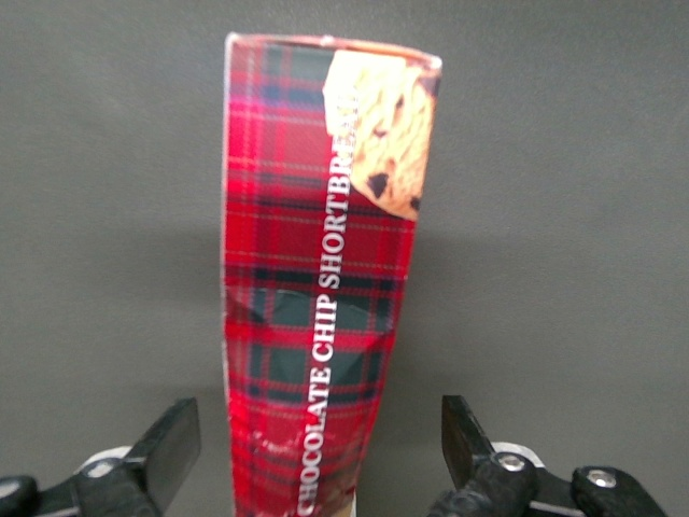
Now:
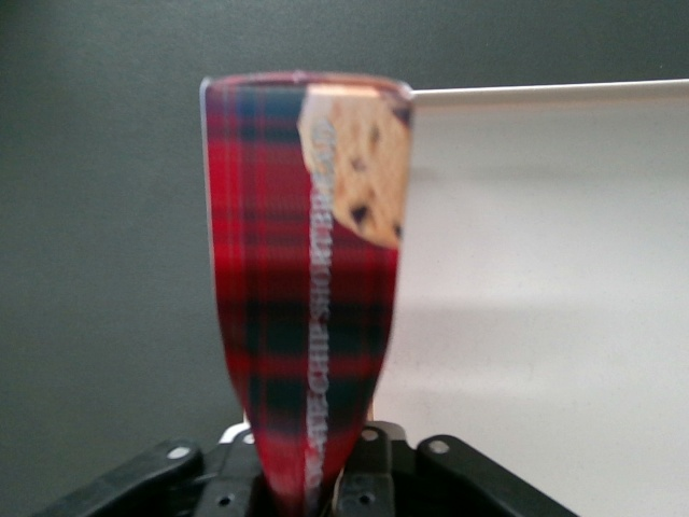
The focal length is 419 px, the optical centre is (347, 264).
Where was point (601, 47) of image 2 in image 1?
out of view
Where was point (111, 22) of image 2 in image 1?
out of view
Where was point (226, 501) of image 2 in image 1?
on the gripper
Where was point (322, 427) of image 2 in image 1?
moved
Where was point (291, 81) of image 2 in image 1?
moved
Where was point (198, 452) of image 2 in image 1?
on the gripper
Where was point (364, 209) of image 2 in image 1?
moved
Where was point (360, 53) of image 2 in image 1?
out of view
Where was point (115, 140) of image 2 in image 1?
out of view
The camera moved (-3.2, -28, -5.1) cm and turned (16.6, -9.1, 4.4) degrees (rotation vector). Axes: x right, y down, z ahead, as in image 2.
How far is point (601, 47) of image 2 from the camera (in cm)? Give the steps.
Match in image 1: out of view, so can't triangulate
Depth ~ 23.0 cm
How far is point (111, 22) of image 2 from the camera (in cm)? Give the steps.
Match in image 1: out of view, so can't triangulate
Depth ~ 25.4 cm
